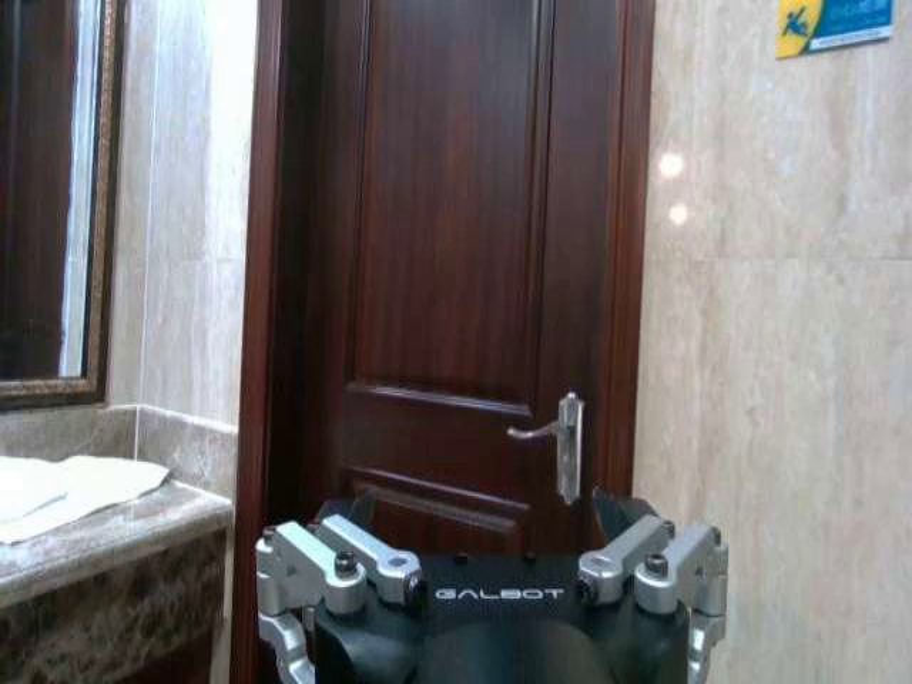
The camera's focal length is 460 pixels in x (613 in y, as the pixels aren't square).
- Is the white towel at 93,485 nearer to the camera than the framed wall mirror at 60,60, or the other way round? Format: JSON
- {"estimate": "white towel"}
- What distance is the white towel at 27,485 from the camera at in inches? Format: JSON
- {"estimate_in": 34.0}
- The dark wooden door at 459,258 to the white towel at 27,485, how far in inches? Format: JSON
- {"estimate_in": 34.5}
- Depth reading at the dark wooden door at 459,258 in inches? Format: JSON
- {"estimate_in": 36.8}
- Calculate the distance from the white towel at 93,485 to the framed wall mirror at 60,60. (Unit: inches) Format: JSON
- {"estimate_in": 48.9}
